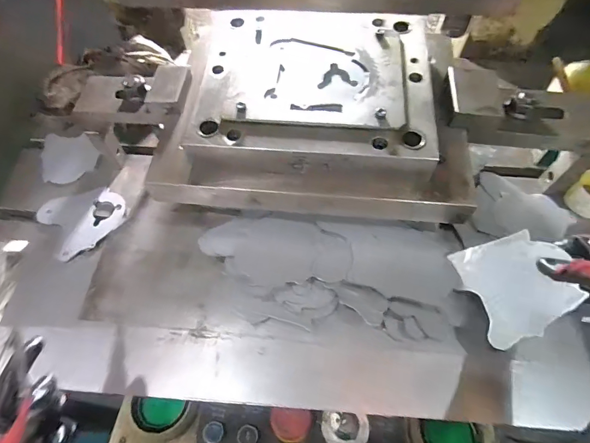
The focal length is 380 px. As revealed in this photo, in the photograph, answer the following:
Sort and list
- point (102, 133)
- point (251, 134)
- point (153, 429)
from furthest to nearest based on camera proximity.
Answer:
point (102, 133), point (153, 429), point (251, 134)

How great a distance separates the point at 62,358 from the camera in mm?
542

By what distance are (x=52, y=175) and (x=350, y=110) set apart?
0.58 m

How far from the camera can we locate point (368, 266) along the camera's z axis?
0.55 meters

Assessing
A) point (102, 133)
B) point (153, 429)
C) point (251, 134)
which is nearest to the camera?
point (251, 134)

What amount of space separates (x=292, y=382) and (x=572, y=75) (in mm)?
726

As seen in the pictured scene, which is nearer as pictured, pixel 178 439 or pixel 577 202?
pixel 178 439

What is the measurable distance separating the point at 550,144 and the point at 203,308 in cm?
55.4

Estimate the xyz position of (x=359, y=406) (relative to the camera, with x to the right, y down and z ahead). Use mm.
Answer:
(94, 267, 558)

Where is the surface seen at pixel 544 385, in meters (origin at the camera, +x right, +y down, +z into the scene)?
(0.342, 0.224, 0.535)

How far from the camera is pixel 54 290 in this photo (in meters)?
0.58

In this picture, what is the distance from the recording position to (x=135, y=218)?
0.65 meters

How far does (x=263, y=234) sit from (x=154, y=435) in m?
0.34

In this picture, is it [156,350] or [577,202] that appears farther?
[577,202]

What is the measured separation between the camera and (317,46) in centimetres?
55.4

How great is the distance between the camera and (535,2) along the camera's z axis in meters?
0.73

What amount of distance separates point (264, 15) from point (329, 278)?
0.43 m

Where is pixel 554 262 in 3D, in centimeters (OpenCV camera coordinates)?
(29.6, 4.6, 44.3)

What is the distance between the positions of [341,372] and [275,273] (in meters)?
0.18

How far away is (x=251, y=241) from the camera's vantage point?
0.54 m

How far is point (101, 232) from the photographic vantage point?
2.101ft

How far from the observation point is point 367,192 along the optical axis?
51.1 centimetres

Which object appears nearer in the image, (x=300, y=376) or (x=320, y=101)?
(x=320, y=101)
